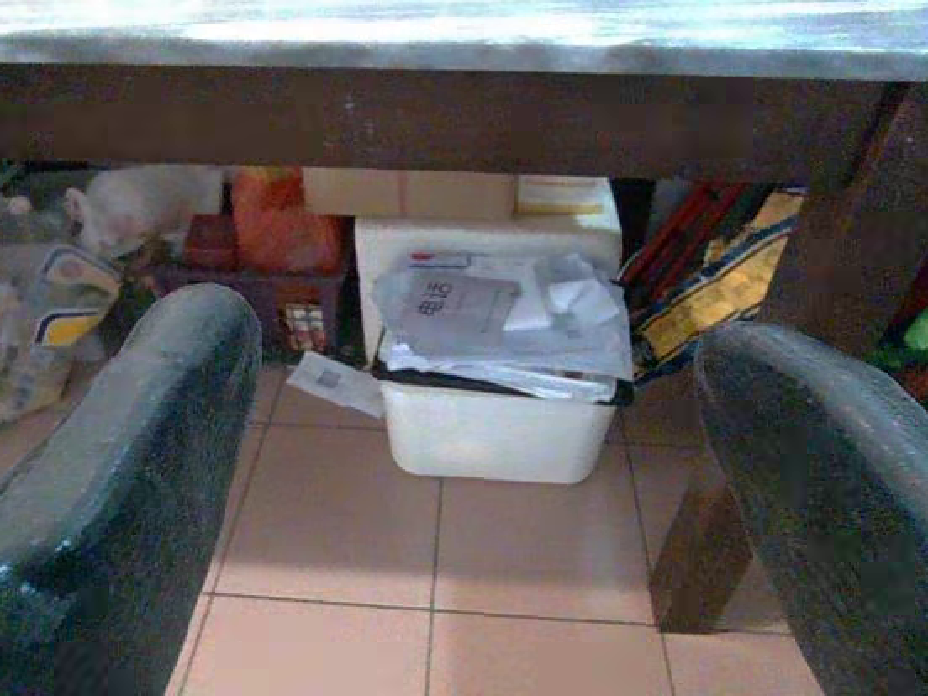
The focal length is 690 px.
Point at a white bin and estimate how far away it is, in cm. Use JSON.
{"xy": [448, 434], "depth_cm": 90.9}
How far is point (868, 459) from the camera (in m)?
0.067
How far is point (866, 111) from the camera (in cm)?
39.1
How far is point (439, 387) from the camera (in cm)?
83.6
